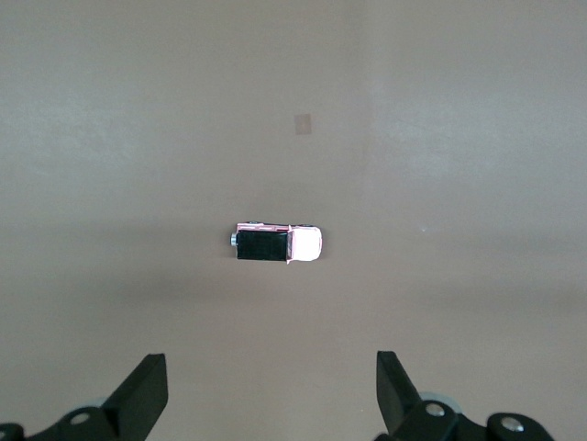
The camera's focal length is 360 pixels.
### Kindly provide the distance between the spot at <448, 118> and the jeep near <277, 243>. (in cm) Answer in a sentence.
The actual distance between the spot at <448, 118> and the jeep near <277, 243> is close to 31.3 cm.

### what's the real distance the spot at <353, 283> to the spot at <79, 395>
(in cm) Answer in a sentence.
From the spot at <353, 283> to the spot at <79, 395> it is 48.5 cm.

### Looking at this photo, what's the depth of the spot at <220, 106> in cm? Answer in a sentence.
The range from the camera to the spot at <220, 106> is 51.8 cm.

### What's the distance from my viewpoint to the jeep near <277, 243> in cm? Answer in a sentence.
In camera coordinates, the jeep near <277, 243> has a depth of 50.0 cm.

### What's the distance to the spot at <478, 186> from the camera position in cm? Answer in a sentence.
The distance from the camera to the spot at <478, 186> is 54.1 cm.

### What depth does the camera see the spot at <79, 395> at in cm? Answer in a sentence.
In this image, the depth of the spot at <79, 395> is roughly 57.9 cm.

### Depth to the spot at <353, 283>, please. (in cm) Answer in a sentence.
The distance from the camera to the spot at <353, 283> is 56.1 cm.

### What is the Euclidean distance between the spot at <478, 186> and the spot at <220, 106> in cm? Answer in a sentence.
The distance from the spot at <478, 186> to the spot at <220, 106> is 40.7 cm.

